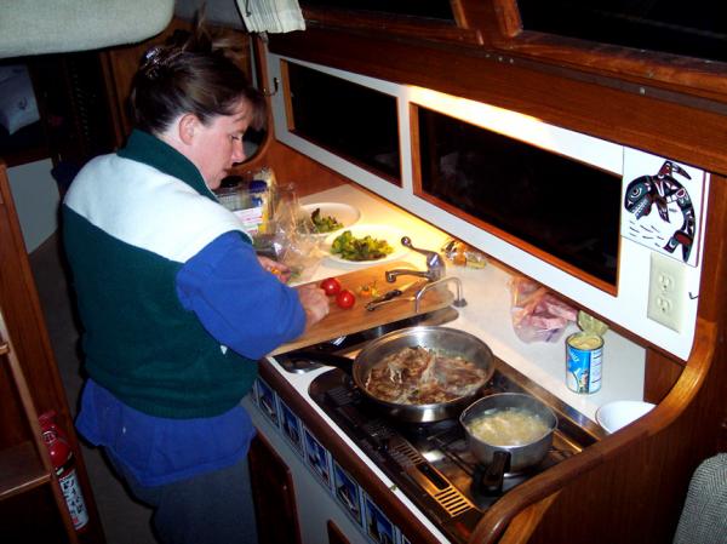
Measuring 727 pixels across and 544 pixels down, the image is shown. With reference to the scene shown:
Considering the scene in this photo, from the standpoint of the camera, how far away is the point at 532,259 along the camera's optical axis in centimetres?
149

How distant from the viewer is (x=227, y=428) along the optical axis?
1767 millimetres

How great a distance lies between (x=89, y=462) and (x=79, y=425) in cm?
140

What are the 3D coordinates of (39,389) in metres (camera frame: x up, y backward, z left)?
(-0.37, -2.34, 1.01)

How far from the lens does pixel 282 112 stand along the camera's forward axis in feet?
8.34

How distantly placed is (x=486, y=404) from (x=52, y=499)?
1486 mm

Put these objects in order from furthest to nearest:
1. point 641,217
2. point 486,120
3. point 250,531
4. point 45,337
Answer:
1. point 45,337
2. point 250,531
3. point 486,120
4. point 641,217

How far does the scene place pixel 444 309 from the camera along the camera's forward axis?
2.03 meters

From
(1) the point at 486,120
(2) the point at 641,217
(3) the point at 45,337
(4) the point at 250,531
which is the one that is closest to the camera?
(2) the point at 641,217

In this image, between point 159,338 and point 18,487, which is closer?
point 159,338

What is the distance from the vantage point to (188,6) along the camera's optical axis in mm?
2502

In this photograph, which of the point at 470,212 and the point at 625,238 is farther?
the point at 470,212

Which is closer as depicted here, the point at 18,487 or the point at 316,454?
the point at 316,454

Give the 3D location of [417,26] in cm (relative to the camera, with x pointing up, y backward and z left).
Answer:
(50, -152, -11)

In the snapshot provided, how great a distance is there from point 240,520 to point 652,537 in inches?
38.6

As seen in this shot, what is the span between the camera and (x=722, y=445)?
139cm

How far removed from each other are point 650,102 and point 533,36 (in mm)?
248

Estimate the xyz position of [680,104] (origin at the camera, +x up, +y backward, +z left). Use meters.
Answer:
(0.23, -1.04, -0.44)

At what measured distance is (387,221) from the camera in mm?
2648

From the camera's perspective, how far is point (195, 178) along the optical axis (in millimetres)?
1574

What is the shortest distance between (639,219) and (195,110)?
907 millimetres

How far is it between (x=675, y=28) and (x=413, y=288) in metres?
1.19

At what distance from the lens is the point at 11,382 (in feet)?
7.30
